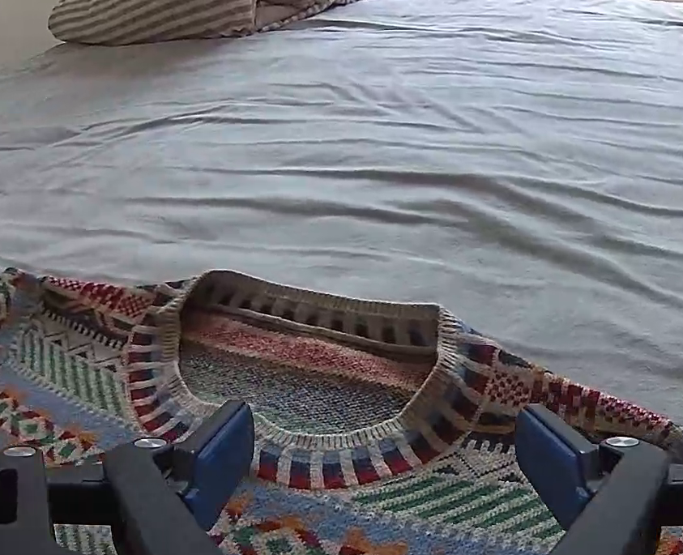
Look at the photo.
<question>Give the depth of the collar at [304, 347] relative to the camera. (Unit: inches) Answer in JSON.</question>
<answer>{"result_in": 12.2}</answer>
<question>Taking depth into account, what's the distance between the spot at [327, 78] and the small multicoloured patterned knit sweater at [4, 388]? (Unit: inches) Answer in JSON.</question>
<answer>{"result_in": 21.2}</answer>
<question>What's the range from the camera to the grey bed sheet at [466, 153]? (Unit: inches) Answer in JSON.</question>
<answer>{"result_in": 19.4}</answer>
